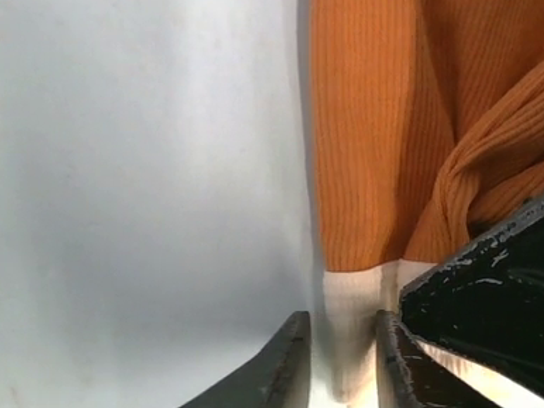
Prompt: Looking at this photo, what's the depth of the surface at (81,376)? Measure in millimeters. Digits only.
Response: 127

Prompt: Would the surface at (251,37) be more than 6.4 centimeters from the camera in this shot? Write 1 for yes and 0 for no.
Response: 1

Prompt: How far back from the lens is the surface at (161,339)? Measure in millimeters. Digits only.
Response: 133

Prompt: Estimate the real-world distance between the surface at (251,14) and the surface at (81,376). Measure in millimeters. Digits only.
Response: 93

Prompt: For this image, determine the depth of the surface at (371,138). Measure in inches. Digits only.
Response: 5.4

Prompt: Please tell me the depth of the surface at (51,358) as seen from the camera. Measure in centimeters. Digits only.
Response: 12.5

